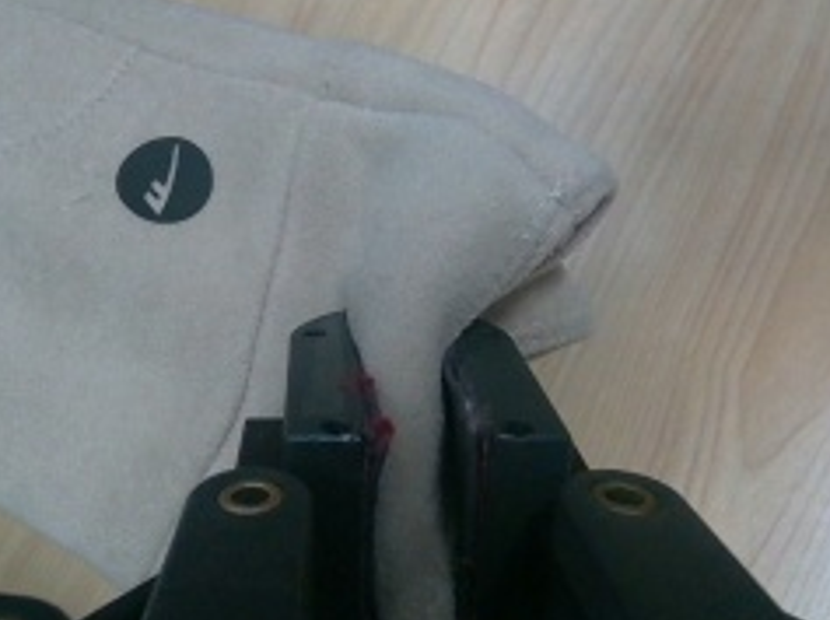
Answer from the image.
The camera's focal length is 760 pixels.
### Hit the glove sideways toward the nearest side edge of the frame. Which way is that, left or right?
left

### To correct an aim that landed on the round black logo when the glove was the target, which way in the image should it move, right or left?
left

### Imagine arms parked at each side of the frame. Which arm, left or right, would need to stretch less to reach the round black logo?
left

